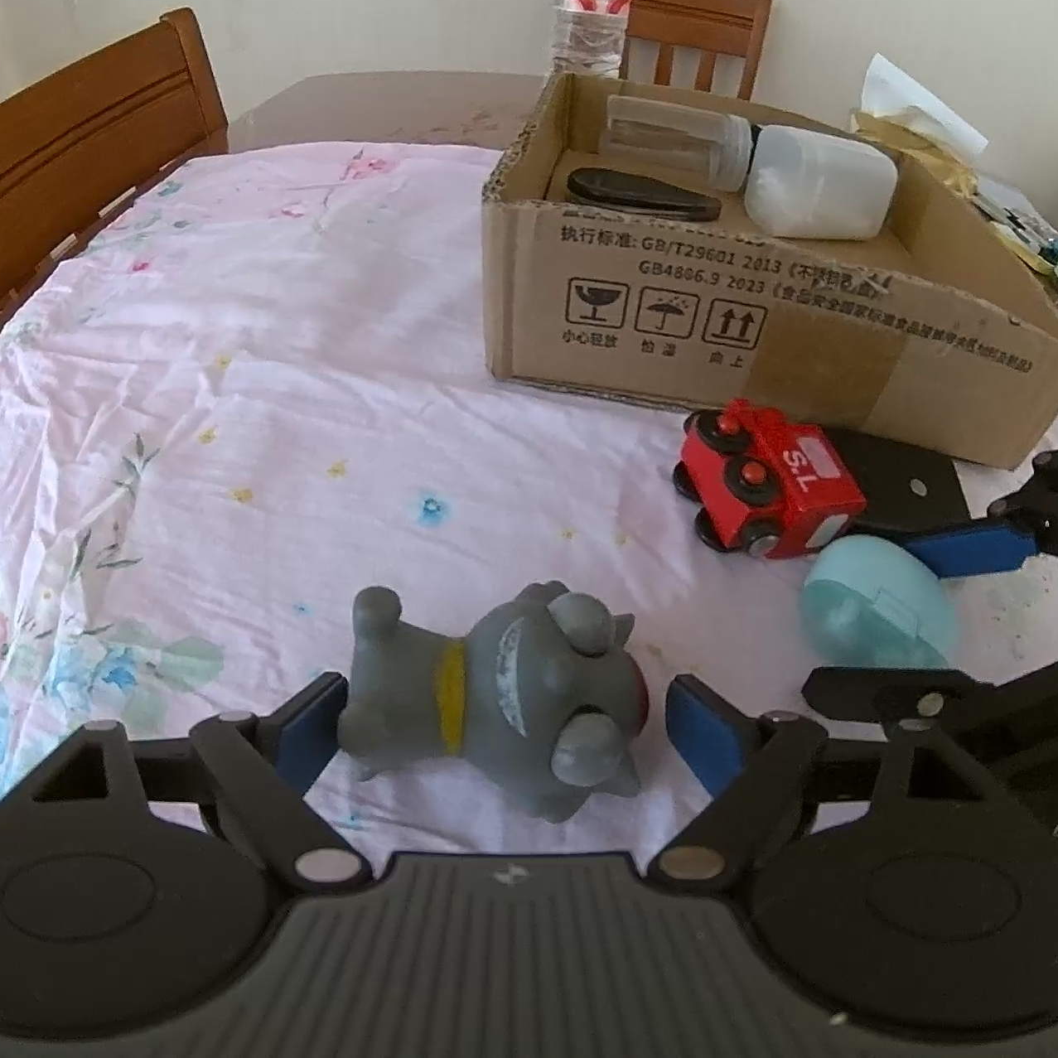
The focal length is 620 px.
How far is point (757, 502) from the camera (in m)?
0.17
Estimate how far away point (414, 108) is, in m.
0.45
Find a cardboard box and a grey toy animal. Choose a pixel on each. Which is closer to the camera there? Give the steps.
Cardboard box: pixel (920, 334), depth: about 17.6 cm
Grey toy animal: pixel (542, 700), depth: about 12.1 cm
Compare the depths: 12.1 < 17.6
Closer to the camera: grey toy animal
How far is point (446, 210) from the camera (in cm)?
31.2
